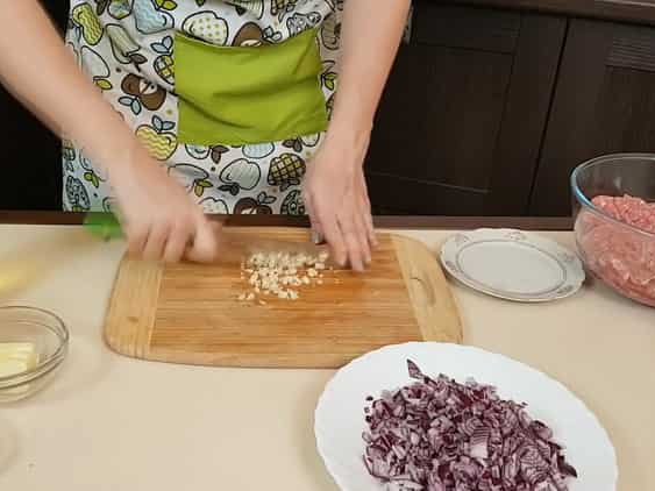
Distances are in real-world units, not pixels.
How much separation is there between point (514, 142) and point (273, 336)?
1.20m

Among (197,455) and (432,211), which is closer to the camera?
(197,455)

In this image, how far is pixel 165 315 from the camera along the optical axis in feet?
2.86

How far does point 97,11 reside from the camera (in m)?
1.11

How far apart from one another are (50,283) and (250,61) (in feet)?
1.35

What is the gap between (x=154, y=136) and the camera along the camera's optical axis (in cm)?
113

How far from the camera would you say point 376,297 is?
0.93 meters

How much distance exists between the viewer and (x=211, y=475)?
688 millimetres

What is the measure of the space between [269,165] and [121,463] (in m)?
0.58

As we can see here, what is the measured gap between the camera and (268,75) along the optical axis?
1125mm

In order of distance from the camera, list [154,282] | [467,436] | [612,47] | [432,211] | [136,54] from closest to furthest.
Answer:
[467,436] < [154,282] < [136,54] < [612,47] < [432,211]

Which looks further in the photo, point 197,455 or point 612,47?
point 612,47

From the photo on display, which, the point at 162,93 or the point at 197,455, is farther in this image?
the point at 162,93

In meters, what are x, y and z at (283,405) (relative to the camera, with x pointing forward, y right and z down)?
(0.77, -0.04, 0.15)

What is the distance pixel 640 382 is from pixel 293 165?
569mm

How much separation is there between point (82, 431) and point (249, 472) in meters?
0.16

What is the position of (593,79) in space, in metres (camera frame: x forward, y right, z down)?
(1.77, 0.57, -0.36)

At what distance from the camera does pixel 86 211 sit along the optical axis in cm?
118

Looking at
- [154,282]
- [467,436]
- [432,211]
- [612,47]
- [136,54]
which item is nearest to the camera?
[467,436]

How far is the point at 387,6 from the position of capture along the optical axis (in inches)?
44.3

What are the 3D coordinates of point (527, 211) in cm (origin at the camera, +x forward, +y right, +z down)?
(197, 48, -8)

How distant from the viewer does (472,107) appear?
190 centimetres

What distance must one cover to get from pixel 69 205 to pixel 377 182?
38.9 inches
